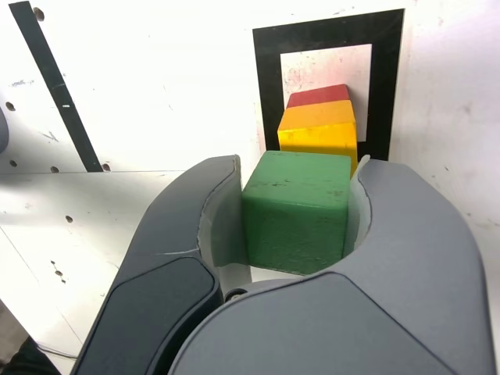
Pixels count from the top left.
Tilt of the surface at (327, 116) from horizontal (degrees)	89 degrees
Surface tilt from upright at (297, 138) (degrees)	78 degrees
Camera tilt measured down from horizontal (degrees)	56 degrees
